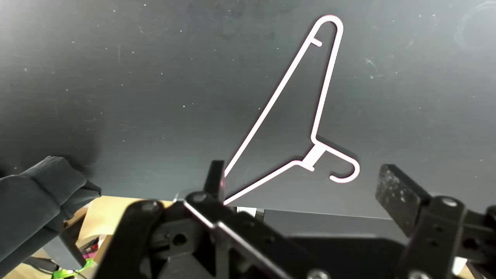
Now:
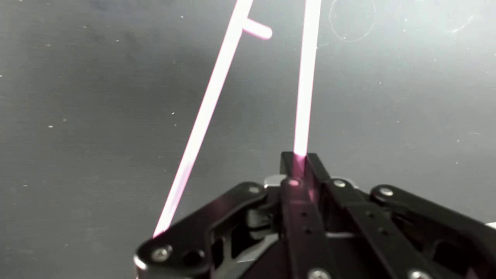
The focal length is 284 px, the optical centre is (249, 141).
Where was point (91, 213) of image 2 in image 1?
[198, 160]
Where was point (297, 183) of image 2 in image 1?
on the gripper
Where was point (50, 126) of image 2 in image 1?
[185, 105]
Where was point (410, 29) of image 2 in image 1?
[454, 70]
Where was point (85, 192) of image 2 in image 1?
[197, 147]
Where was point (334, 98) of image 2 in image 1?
[378, 113]
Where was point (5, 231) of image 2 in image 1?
[150, 161]
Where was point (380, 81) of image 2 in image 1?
[420, 106]
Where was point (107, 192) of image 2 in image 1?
[210, 149]
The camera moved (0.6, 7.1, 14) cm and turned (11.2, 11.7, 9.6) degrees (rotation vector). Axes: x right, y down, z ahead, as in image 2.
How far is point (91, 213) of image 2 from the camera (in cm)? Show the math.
In image 1: (198, 160)
Lens distortion: small
Corrected for the turn = (198, 160) rotated by (-11.2, -11.7, -9.6) degrees = (141, 235)
Disparity in x = 141 - 91 = 50 px
Pixels from centre = 141 - 249 = -108 px
Depth = (focal length * move right - pixels from centre * move ahead) / disparity = (284 * 0.6 - (-108) * 14) / 50 = (170.4 - (-1512)) / 50 = 1682.4 / 50 = 33.6 cm
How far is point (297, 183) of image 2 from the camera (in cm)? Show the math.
In image 1: it moves with the camera, so can't triangulate
Depth by eye ~ 12.8 cm
